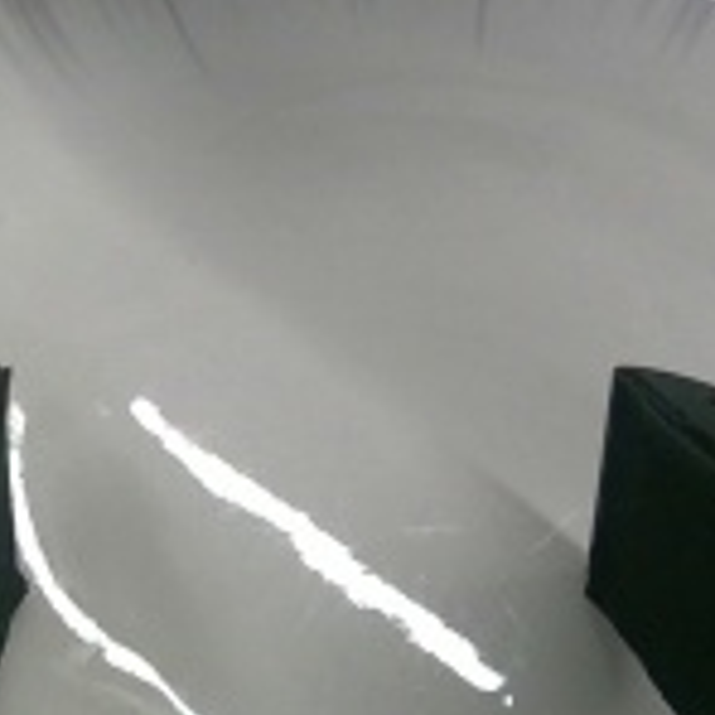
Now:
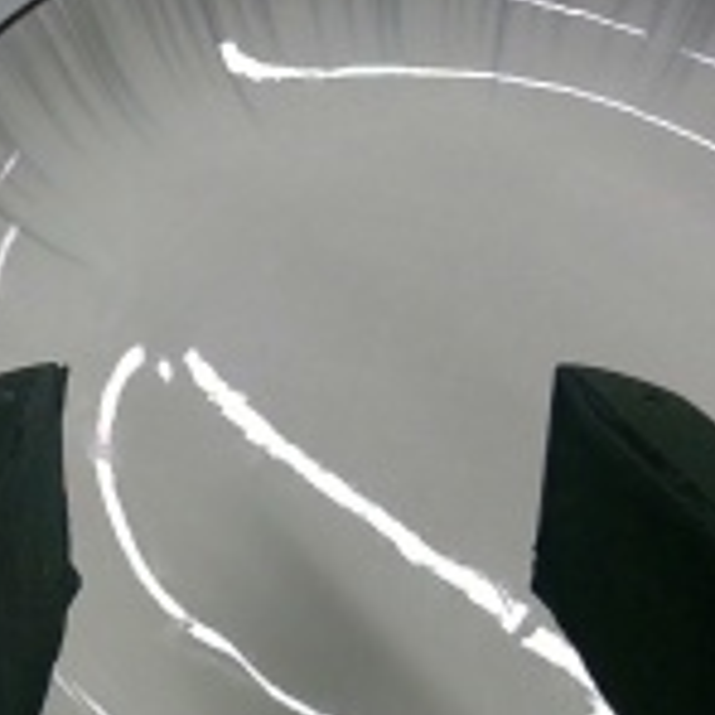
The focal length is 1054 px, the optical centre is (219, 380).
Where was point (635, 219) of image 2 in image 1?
[648, 182]
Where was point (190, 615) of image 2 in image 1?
[107, 638]
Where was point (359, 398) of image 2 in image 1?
[325, 378]
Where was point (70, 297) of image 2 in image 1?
out of view
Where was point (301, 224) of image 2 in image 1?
[256, 182]
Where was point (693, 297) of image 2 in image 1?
out of view
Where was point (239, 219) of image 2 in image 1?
[181, 174]
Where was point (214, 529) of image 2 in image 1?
[140, 532]
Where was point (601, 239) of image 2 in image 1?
[609, 203]
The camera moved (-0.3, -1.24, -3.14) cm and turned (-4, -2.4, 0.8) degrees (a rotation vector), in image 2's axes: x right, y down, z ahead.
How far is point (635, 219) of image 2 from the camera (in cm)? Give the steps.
Same point in image 1: (648, 182)
Lens distortion: small
With the camera's turn undone = (648, 182) rotated by (4, 2.4, -0.8) degrees = (704, 94)
Disparity in y = 94 − 219 = -125 px
Pixels from centre = 94 − 380 = -286 px
Depth = (focal length × move down − pixels from centre × move ahead) / disparity = (1054 × (-1.24) − (-286) × (-3.14)) / (-125) = (-1306.96 − 898.04) / (-125) = -2205 / (-125) = 17.6 cm
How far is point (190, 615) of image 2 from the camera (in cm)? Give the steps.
Same point in image 1: (107, 638)
Lens distortion: small
With the camera's turn undone = (107, 638) rotated by (4, 2.4, -0.8) degrees = (156, 562)
Disparity in y = 562 − 615 = -53 px
Pixels from centre = 562 − 380 = 182 px
Depth = (focal length × move down − pixels from centre × move ahead) / disparity = (1054 × (-1.24) − 182 × (-3.14)) / (-53) = (-1306.96 − (-571.48)) / (-53) = -735.48 / (-53) = 13.9 cm
